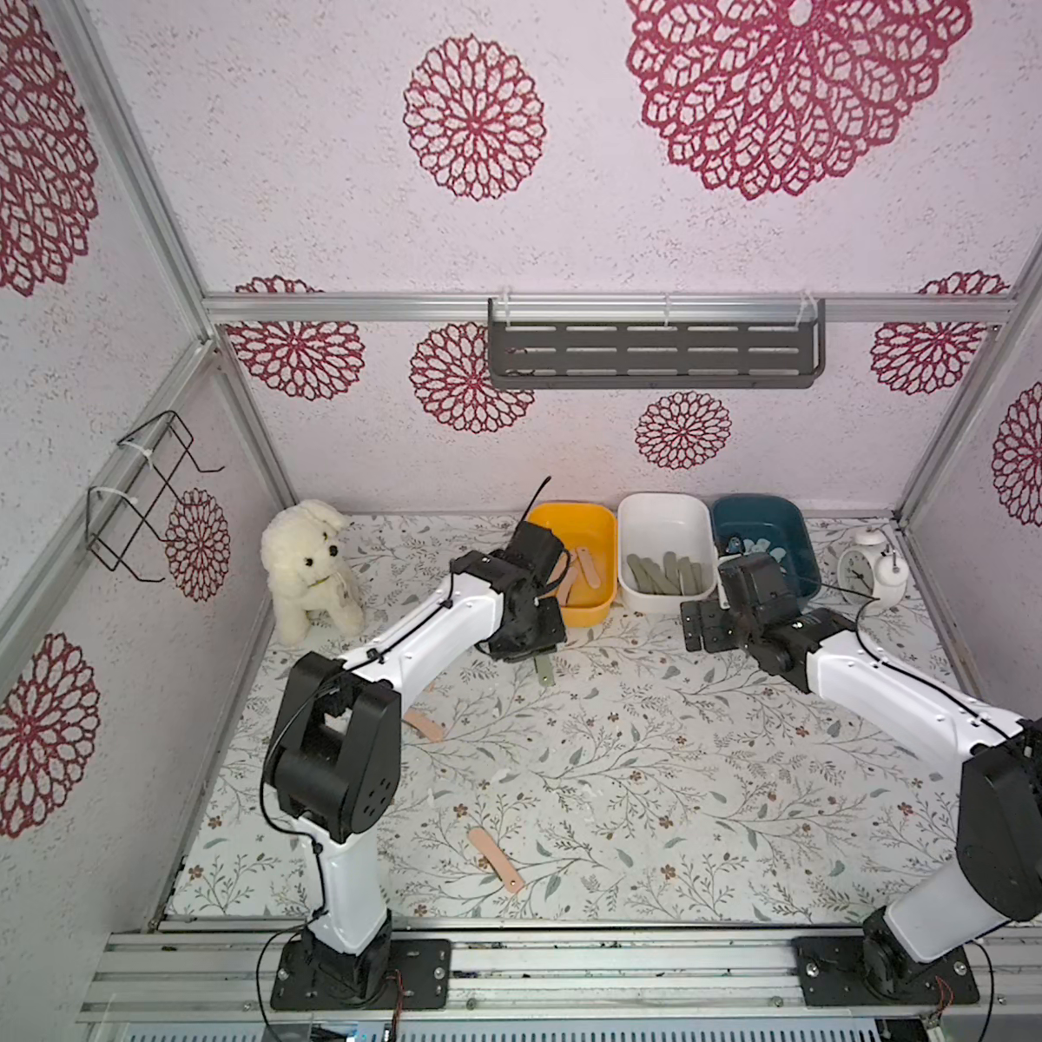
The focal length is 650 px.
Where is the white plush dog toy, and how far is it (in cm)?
(310, 584), 96.3 cm
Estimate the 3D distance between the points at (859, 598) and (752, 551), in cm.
45.0
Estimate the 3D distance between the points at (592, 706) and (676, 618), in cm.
22.0
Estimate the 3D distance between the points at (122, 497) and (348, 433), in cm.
43.3
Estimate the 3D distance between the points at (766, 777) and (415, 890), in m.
0.495
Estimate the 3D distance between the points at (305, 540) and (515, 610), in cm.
41.4
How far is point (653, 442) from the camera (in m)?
1.168
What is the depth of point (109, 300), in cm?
77.9
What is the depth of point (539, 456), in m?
1.185
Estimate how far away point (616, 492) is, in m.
1.247
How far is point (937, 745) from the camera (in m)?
0.508
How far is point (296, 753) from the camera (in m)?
0.509
